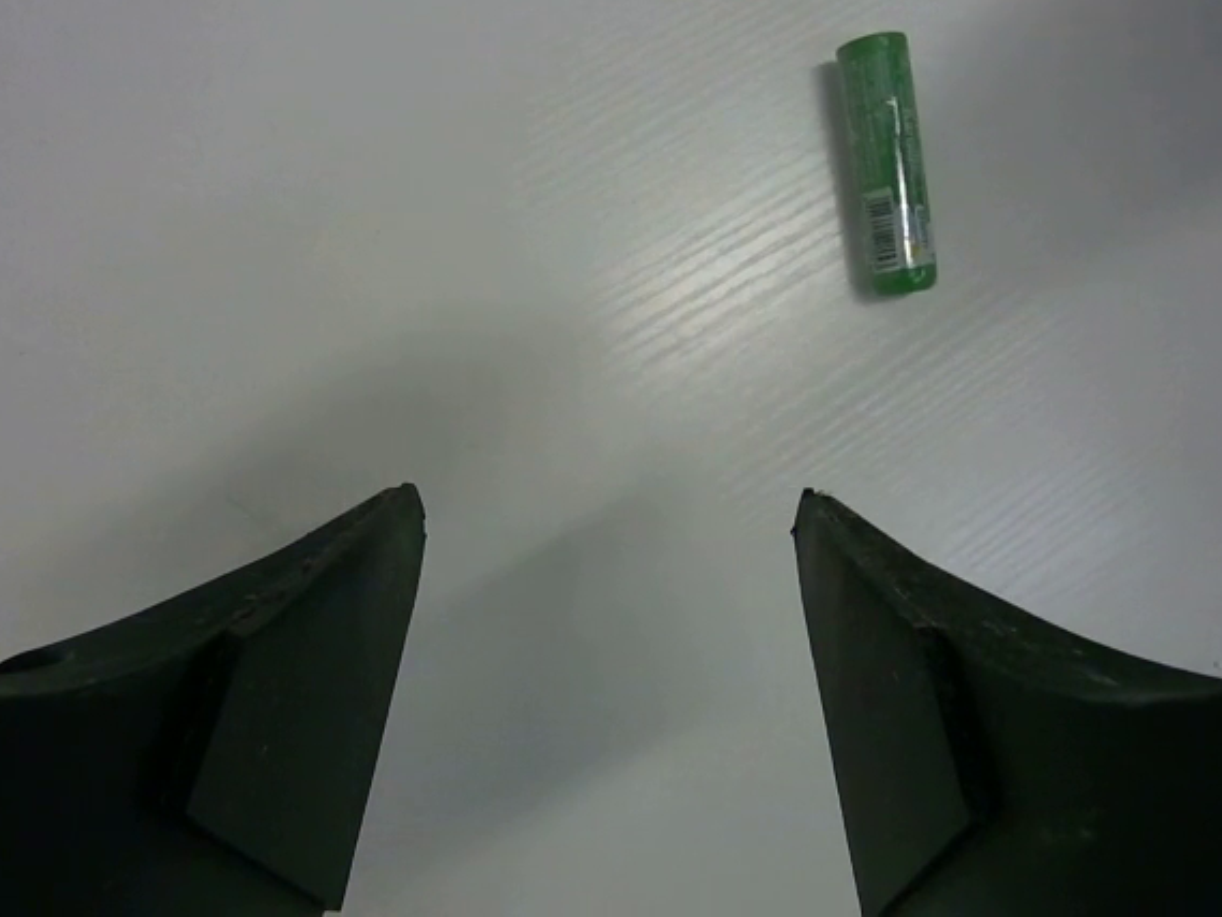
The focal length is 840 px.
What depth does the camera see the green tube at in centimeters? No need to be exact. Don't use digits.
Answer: Twenty-two centimetres
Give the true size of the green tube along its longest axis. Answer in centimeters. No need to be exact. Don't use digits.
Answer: Seven centimetres
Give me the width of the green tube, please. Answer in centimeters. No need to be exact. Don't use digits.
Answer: Two centimetres
